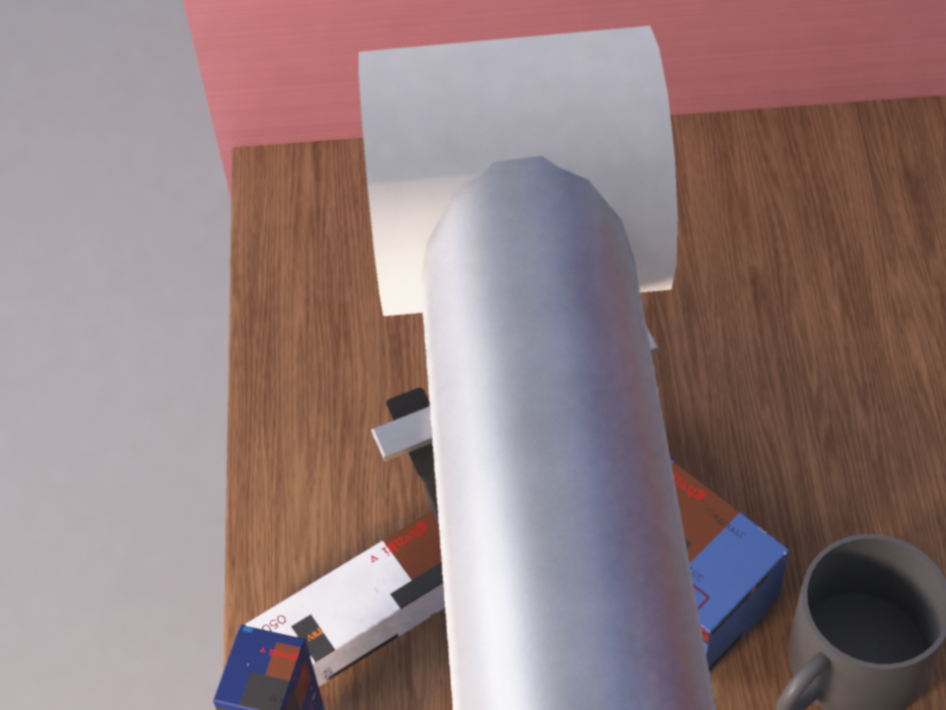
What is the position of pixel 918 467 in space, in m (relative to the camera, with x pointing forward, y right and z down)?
(1.198, 0.297, 0.075)

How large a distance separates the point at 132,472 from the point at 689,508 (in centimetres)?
127.7

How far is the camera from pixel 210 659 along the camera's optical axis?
211.2 centimetres

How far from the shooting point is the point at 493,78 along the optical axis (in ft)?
1.956

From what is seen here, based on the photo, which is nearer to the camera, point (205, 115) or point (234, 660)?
point (234, 660)

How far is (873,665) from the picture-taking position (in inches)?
40.88

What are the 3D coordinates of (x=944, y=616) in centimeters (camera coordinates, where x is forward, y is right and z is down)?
(106.3, 27.8, 15.4)

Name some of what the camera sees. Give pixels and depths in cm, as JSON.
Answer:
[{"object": "mug", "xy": [868, 622], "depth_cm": 113.4}]

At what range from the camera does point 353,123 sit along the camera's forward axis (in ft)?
4.474

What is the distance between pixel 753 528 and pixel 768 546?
1.5cm

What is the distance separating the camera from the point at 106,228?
2.475 meters

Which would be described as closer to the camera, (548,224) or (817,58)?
(548,224)

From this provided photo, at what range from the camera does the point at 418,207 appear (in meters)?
0.588

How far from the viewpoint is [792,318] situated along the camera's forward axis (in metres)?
1.269

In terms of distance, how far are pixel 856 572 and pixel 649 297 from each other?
265 mm

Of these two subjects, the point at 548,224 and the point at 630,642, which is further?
the point at 548,224

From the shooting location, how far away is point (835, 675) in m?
1.064

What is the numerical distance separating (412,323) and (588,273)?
2.380 feet
